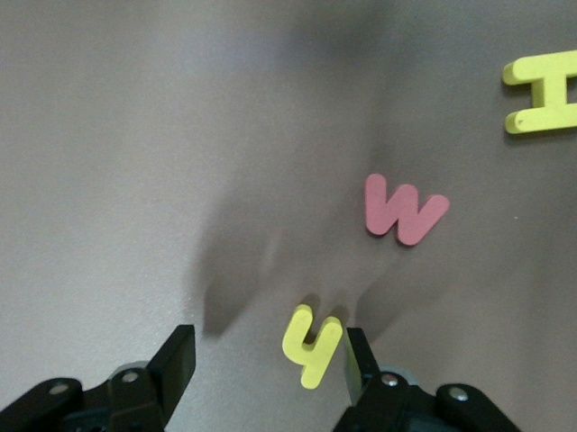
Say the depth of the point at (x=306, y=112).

Close to 15.1 cm.

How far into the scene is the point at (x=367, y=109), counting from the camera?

Approximately 14.9 cm.

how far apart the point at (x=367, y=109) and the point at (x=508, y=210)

It comes to 7.5 cm.

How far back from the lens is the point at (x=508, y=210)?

About 15.0 cm from the camera.

